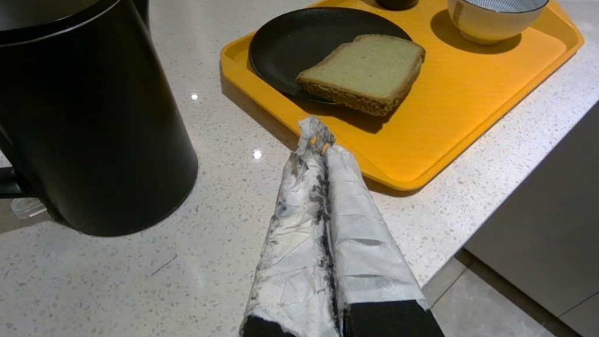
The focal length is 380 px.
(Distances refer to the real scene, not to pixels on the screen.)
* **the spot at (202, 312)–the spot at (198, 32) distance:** 39.4 centimetres
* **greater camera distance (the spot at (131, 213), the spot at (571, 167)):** the spot at (571, 167)
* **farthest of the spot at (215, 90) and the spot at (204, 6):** the spot at (204, 6)
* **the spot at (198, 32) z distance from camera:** 52.5 centimetres
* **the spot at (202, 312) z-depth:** 27.5 centimetres
